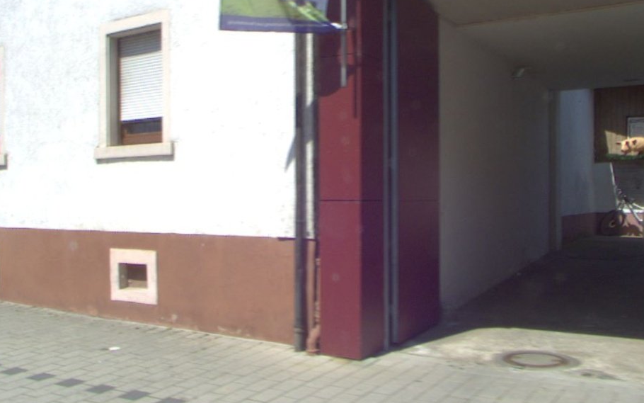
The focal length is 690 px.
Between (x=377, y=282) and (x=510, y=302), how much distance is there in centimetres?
364

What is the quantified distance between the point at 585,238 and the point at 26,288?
12988 millimetres

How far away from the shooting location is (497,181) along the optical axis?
10561mm

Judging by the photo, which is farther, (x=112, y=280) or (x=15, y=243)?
(x=15, y=243)

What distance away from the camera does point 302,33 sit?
20.1 ft

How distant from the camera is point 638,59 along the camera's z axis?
11.0 metres

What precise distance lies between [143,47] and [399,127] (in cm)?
332

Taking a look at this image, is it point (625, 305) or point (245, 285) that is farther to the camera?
point (625, 305)

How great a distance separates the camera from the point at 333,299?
6.31m

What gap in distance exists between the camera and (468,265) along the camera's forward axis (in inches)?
364

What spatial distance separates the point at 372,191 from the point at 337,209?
0.35 m

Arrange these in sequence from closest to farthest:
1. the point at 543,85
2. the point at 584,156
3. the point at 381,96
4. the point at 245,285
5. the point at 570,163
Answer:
the point at 381,96 → the point at 245,285 → the point at 543,85 → the point at 570,163 → the point at 584,156

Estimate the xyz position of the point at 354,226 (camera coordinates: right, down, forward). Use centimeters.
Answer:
(29, 22, 620)

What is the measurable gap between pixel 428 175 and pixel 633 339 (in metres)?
2.59

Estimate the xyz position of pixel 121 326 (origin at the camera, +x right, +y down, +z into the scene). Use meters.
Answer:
(-2.24, 1.34, 7.66)

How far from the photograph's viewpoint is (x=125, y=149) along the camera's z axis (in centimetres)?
790

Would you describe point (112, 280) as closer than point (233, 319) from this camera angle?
No

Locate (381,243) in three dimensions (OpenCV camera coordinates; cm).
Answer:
(55, 38, 645)

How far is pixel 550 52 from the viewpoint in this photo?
10419mm

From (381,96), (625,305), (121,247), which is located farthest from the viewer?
(625,305)

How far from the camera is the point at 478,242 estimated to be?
9665 millimetres

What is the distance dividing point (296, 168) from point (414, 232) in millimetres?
1369

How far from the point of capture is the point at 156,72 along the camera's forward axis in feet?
25.9
